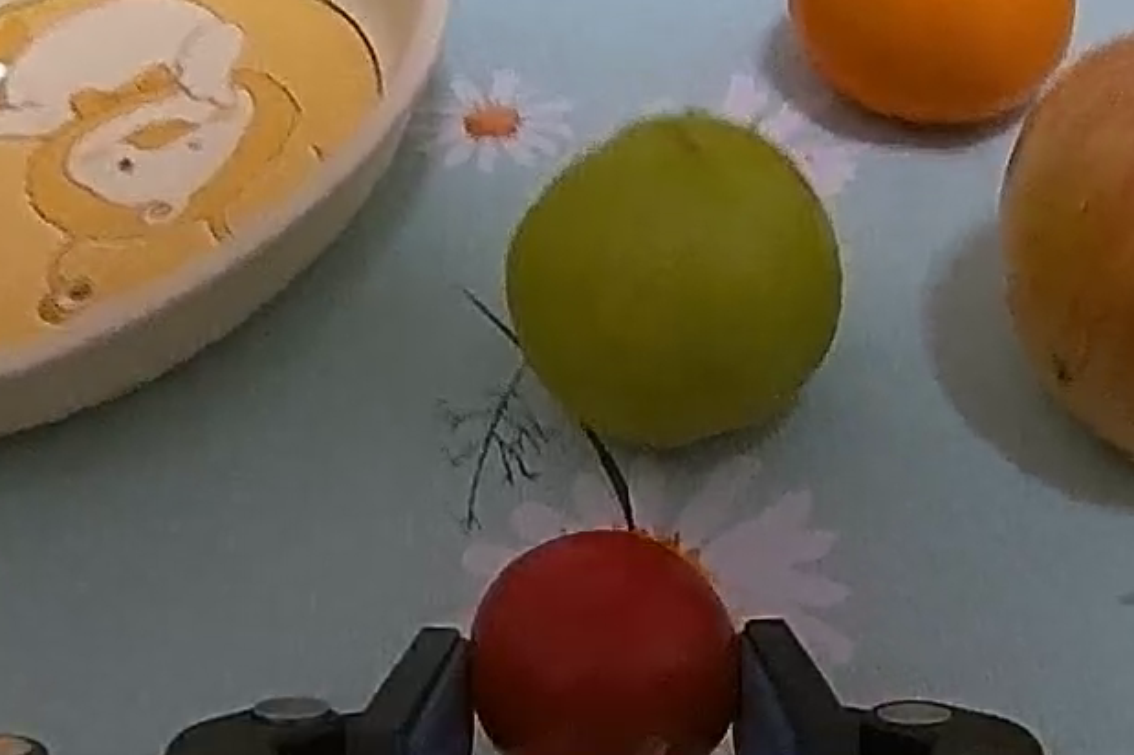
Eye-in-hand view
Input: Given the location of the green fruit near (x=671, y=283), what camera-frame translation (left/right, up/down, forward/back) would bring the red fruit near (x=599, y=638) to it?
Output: right 1.0cm / up 3.9cm / forward 6.5cm
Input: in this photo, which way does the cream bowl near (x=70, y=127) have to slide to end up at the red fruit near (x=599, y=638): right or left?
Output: right
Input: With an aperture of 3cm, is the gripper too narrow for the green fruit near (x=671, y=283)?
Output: yep
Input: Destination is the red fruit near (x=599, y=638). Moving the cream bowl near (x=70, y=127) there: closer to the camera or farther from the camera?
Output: closer
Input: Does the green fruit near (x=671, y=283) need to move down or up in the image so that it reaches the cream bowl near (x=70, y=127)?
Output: up
